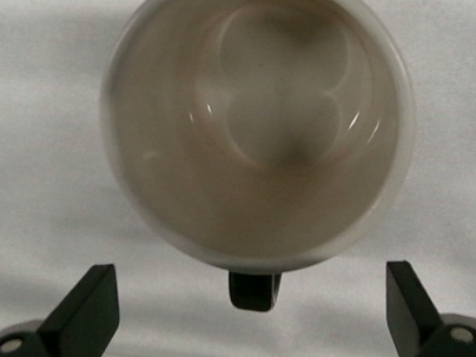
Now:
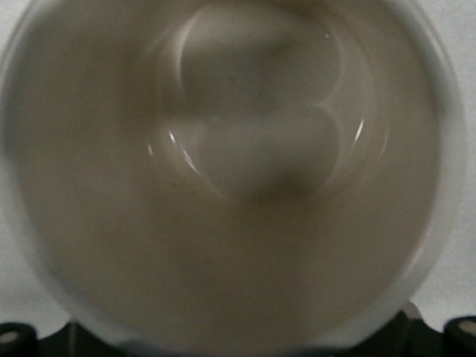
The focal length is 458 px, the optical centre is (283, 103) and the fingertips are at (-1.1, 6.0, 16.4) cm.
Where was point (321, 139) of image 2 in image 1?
[325, 120]
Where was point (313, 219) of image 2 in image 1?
[312, 179]
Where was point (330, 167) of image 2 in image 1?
[330, 143]
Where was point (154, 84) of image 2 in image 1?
[199, 63]
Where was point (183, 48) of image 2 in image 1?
[223, 37]
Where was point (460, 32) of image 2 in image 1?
[439, 33]
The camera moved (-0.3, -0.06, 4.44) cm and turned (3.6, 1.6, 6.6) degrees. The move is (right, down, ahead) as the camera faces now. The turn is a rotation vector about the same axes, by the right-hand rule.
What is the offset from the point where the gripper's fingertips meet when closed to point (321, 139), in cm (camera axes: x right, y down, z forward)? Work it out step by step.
Match in image 1: (325, 120)
Lens distortion: small
With the camera's turn undone = (325, 120) rotated by (-3.6, -1.6, -6.6) degrees = (316, 145)
Parallax in y = 145 - 139 = 6 px, too small to triangulate
Estimated depth ≈ 16.9 cm
Right of the camera = (x - centre x) * depth / focal length = (321 - 283) * 16.9 / 458 = 1.4 cm
Down from the camera = (y - centre y) * depth / focal length = (139 - 103) * 16.9 / 458 = 1.3 cm
Offset = (right, down, depth) - fingertips = (1.4, 1.3, 16.9) - (-1.1, 6.0, 16.4) = (2.5, -4.7, 0.5) cm
Would the fingertips close on that exact spot? no
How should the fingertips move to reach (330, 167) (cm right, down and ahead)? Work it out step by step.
Match in image 1: (330, 143)
Lens distortion: small
With the camera's turn undone = (330, 143) rotated by (-3.6, -1.6, -6.6) degrees = (323, 167)
Parallax in x = 323 - 330 = -7 px, too small to triangulate
Estimated depth ≈ 17.0 cm
Right of the camera = (x - centre x) * depth / focal length = (330 - 283) * 17.0 / 458 = 1.7 cm
Down from the camera = (y - centre y) * depth / focal length = (167 - 103) * 17.0 / 458 = 2.4 cm
Offset = (right, down, depth) - fingertips = (1.7, 2.4, 17.0) - (-1.1, 6.0, 16.4) = (2.8, -3.6, 0.6) cm
Would the fingertips close on that exact spot? no
